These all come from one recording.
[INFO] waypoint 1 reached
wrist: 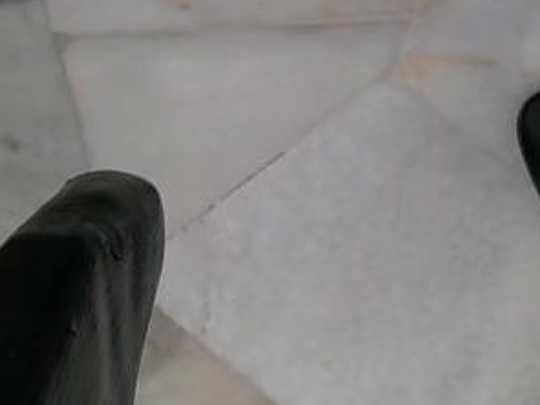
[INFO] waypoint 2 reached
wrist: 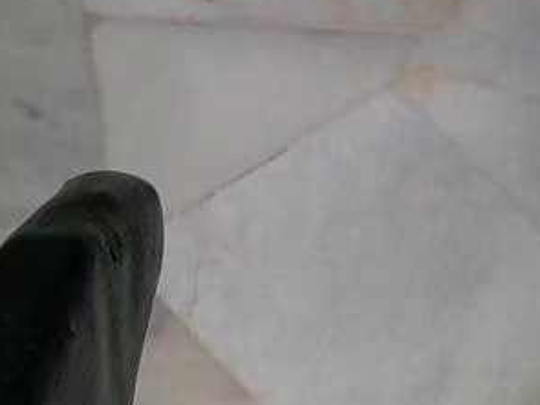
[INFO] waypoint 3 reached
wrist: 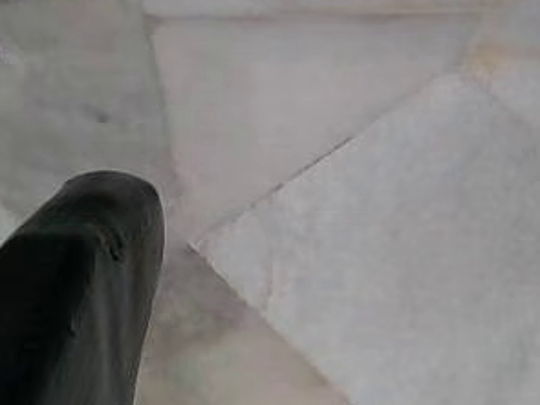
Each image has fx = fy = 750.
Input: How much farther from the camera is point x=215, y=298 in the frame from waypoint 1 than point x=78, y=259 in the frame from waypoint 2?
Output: 63.9 centimeters
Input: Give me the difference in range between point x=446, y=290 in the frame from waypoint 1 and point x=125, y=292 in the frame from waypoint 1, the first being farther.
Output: ~56.2 centimeters
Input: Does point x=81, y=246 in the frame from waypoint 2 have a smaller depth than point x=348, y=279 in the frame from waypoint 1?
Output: Yes
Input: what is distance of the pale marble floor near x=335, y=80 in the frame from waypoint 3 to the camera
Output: ~67.7 centimeters
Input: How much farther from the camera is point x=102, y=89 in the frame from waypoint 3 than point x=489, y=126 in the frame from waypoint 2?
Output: 16.7 centimeters
